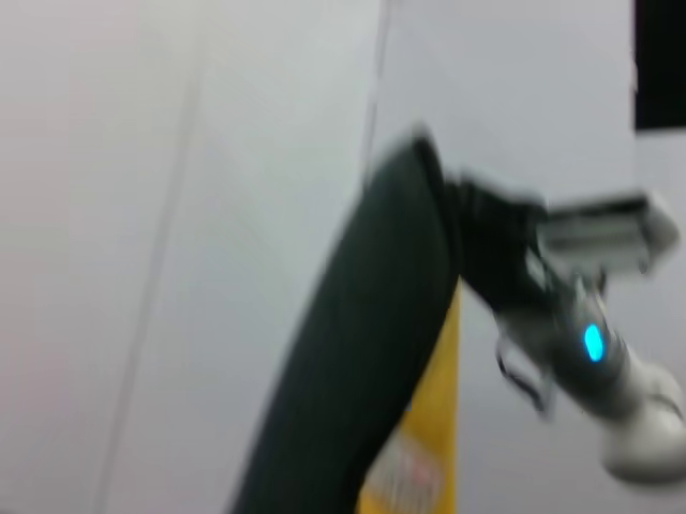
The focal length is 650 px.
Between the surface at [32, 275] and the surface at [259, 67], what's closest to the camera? the surface at [32, 275]
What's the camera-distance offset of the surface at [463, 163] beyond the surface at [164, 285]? about 16.1 inches
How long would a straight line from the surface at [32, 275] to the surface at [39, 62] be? about 6.7 inches
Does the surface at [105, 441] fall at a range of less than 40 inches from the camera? yes
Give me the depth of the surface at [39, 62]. about 20.6 inches
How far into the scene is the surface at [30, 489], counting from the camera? about 20.2 inches
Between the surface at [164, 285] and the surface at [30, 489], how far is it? about 8.6 inches
